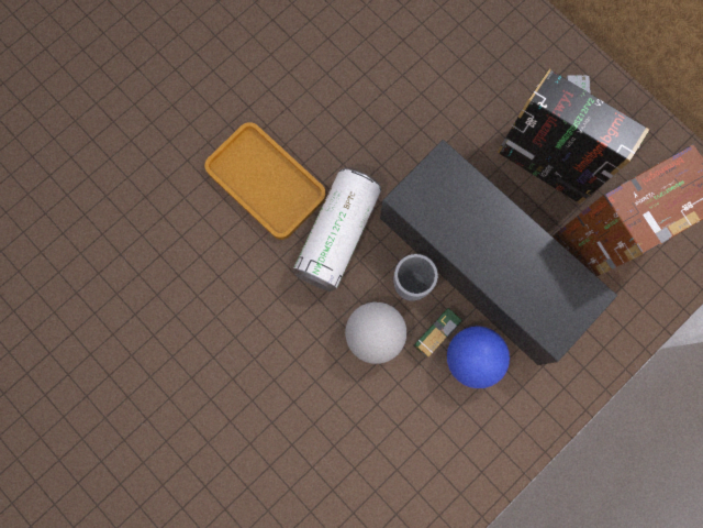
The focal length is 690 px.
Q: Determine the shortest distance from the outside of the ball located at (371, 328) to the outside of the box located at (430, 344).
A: about 12 millimetres
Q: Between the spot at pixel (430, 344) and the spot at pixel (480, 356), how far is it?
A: about 65 millimetres
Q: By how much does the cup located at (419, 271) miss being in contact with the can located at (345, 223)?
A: about 53 millimetres
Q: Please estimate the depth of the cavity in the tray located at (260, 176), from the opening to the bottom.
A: about 8 millimetres
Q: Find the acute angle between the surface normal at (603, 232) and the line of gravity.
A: about 90°
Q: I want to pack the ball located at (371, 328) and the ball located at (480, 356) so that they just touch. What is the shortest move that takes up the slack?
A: about 47 millimetres
